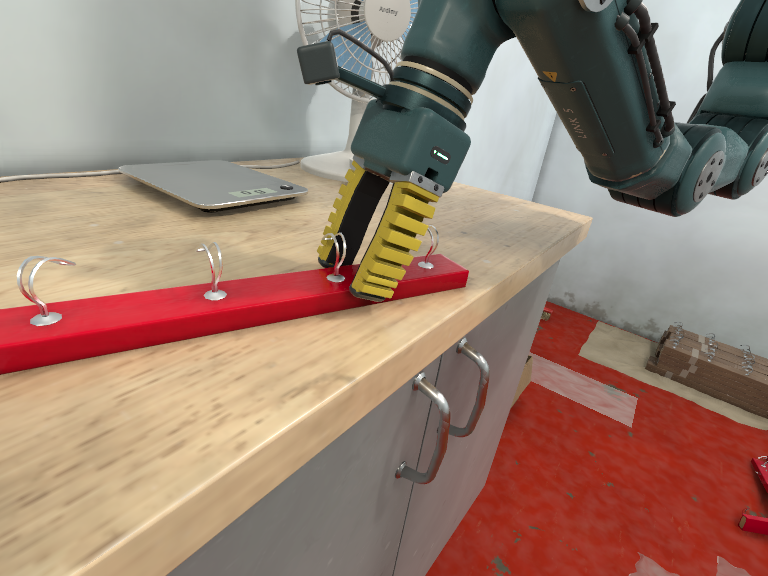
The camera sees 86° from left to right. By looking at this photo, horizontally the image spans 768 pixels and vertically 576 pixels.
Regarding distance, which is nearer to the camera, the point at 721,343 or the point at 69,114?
the point at 69,114

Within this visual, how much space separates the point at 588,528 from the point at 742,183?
40.95 inches

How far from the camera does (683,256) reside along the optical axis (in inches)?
78.78

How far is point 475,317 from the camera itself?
39.4 centimetres

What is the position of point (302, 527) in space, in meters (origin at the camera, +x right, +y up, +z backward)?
(-0.065, -0.192, -0.330)

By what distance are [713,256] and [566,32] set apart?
2.21 meters

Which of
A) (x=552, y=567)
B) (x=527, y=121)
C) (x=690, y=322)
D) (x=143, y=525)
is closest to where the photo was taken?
(x=143, y=525)

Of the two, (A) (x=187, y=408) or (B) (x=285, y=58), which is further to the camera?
(B) (x=285, y=58)

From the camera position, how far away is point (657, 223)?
2027 mm

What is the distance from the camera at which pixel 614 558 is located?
1083 millimetres

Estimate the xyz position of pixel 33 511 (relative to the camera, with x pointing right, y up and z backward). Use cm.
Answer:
(-13.5, -8.6, -15.9)

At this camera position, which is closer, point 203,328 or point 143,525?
point 143,525

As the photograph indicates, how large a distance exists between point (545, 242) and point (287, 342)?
409 millimetres

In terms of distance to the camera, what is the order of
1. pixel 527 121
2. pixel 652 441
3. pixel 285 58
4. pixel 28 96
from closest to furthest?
pixel 28 96 < pixel 285 58 < pixel 652 441 < pixel 527 121

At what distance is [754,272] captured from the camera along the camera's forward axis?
185.8cm

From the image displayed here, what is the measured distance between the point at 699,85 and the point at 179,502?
7.818 ft

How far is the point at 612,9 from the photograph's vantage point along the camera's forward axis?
0.802 feet

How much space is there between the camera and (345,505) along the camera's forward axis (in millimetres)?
384

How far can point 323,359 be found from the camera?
0.27 metres

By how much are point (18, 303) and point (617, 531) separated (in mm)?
1423

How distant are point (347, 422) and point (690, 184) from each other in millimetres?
402

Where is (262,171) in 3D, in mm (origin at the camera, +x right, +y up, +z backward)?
(-215, 207, -732)

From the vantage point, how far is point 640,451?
1.45 metres
